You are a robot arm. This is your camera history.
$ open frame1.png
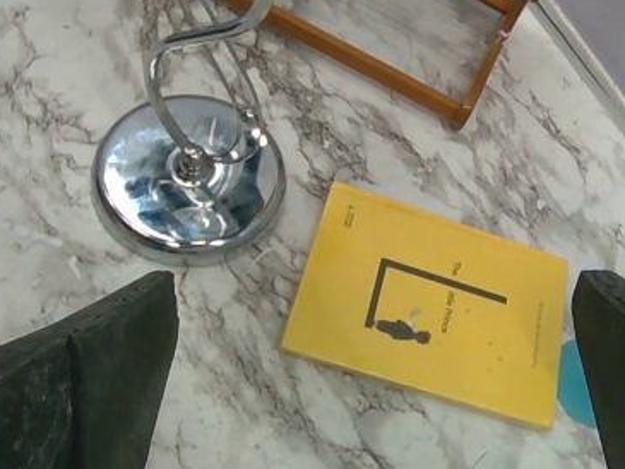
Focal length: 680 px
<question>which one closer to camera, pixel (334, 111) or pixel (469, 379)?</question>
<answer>pixel (469, 379)</answer>
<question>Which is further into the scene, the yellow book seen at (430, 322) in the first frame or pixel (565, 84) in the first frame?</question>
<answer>pixel (565, 84) in the first frame</answer>
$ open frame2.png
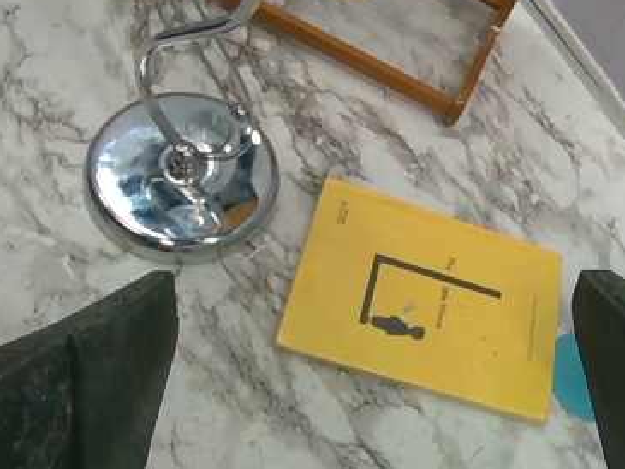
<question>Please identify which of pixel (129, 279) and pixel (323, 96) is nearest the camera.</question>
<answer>pixel (129, 279)</answer>
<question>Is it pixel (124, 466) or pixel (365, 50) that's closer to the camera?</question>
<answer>pixel (124, 466)</answer>
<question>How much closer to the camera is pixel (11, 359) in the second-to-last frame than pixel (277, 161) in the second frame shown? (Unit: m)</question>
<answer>0.475</answer>
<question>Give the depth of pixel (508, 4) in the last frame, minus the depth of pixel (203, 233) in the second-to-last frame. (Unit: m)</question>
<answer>0.081</answer>
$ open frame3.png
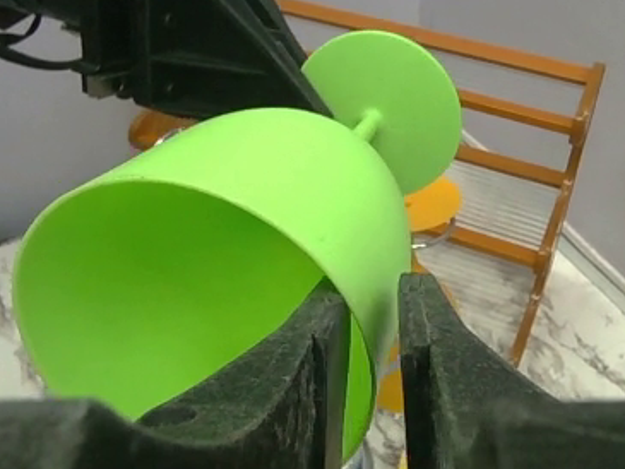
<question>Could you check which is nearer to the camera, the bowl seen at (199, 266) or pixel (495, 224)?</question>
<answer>bowl seen at (199, 266)</answer>
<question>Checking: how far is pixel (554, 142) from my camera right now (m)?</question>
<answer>0.808</answer>
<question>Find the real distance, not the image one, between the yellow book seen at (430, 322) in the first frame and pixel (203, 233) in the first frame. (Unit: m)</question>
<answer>0.185</answer>
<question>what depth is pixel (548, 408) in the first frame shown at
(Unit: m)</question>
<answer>0.508</answer>
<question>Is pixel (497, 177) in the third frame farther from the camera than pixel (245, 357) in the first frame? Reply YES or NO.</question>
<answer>YES</answer>
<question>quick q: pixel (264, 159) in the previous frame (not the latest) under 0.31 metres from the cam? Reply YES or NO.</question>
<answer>NO</answer>
